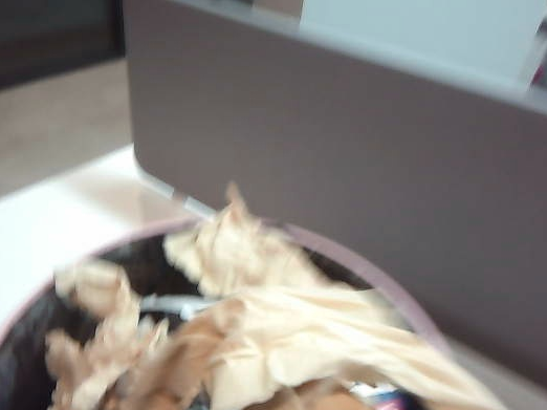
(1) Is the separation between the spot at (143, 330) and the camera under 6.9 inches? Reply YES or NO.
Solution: NO
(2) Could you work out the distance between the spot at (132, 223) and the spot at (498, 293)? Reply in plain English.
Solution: The estimated distance from the spot at (498, 293) to the spot at (132, 223) is 20.8 inches.
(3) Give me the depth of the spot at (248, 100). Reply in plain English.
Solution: Seen from the camera, the spot at (248, 100) lies at a depth of 24.1 inches.
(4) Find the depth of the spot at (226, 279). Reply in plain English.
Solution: In camera coordinates, the spot at (226, 279) has a depth of 12.0 inches.
